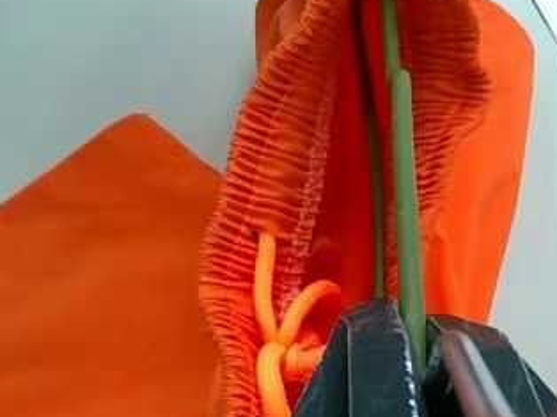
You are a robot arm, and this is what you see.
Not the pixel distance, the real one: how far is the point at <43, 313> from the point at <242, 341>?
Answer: About 16.5 cm
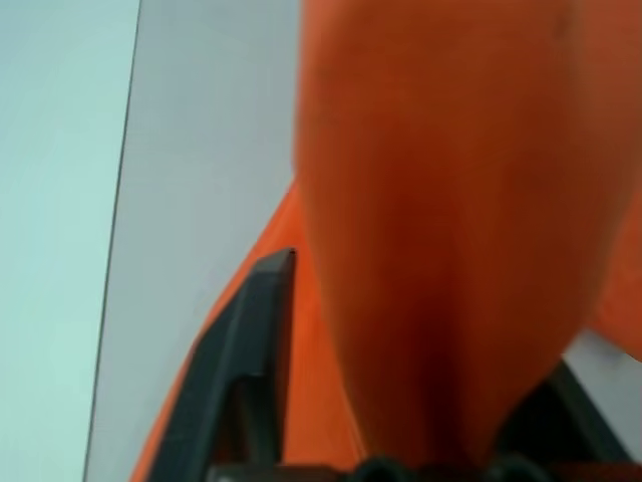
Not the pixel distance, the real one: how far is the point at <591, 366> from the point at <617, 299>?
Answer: About 3.2 cm
